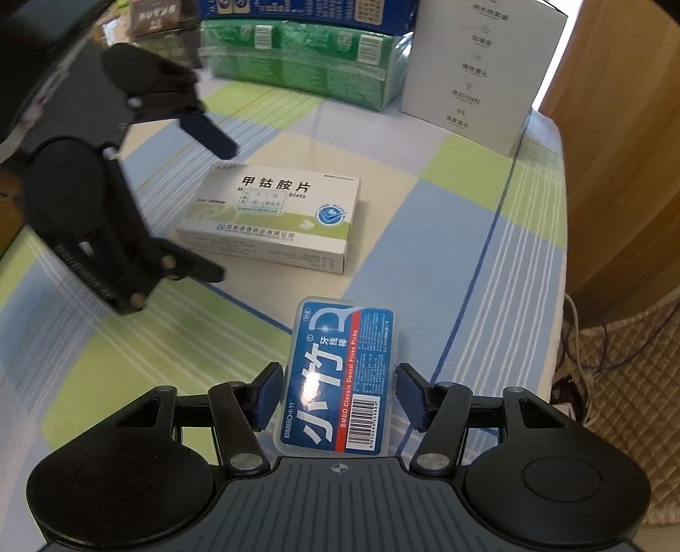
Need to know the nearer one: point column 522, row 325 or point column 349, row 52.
point column 522, row 325
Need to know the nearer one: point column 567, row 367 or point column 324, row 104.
point column 324, row 104
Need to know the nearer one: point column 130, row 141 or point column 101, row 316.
point column 101, row 316
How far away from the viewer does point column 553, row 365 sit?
192 millimetres
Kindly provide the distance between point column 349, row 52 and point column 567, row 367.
661 millimetres
